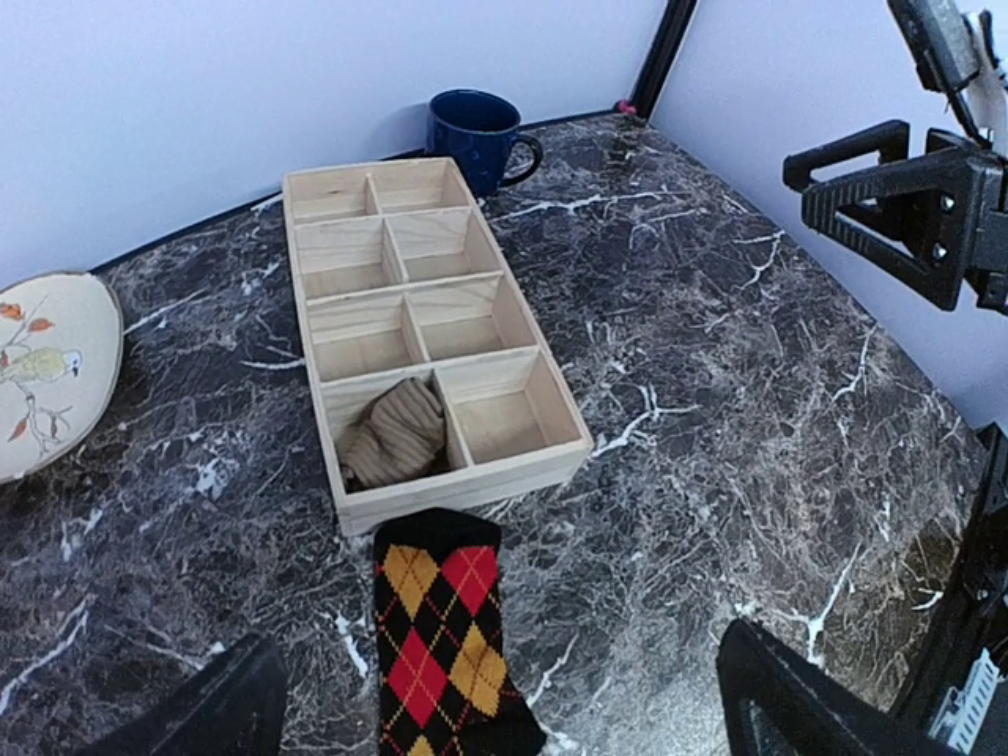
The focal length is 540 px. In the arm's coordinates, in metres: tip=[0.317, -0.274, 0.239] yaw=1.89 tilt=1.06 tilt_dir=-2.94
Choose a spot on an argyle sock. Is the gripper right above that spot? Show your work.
Argyle sock: pixel (452, 701)
Going straight down, the gripper lands at: (421, 701)
Offset right in the image ≈ 0.017 m
Offset up in the image ≈ 0.002 m
Image right, in the arm's axes = (cos(yaw), sin(yaw)) = (cos(1.89), sin(1.89)) = (-0.314, 0.949)
Image up, in the arm's axes = (-sin(yaw), cos(yaw)) = (-0.949, -0.314)
Move = offset right × image right + offset up × image up = 0.017 × (-0.314, 0.949) + 0.002 × (-0.949, -0.314) = (-0.007, 0.016) m
New position = tip + move = (0.317, -0.274) + (-0.007, 0.016) = (0.310, -0.258) m
Length of the move = √((-0.007)² + 0.016²) = 0.017 m
Lined up (within 0.02 m)? 0.017 < 0.02, so yes
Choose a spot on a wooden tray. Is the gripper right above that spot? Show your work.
Wooden tray: pixel (407, 292)
Going straight down, the gripper lands at: (421, 701)
Offset right in the image ≈ -0.030 m
Offset up in the image ≈ 0.268 m
Image right, in the arm's axes = (cos(yaw), sin(yaw)) = (cos(1.89), sin(1.89)) = (-0.314, 0.949)
Image up, in the arm's axes = (-sin(yaw), cos(yaw)) = (-0.949, -0.314)
Move = offset right × image right + offset up × image up = -0.030 × (-0.314, 0.949) + 0.268 × (-0.949, -0.314) = (-0.245, -0.113) m
New position = tip + move = (0.317, -0.274) + (-0.245, -0.113) = (0.072, -0.387) m
Length of the move = √((-0.245)² + (-0.113)²) = 0.270 m
Lined up (within 0.02 m)? 0.270 ≥ 0.02, so no
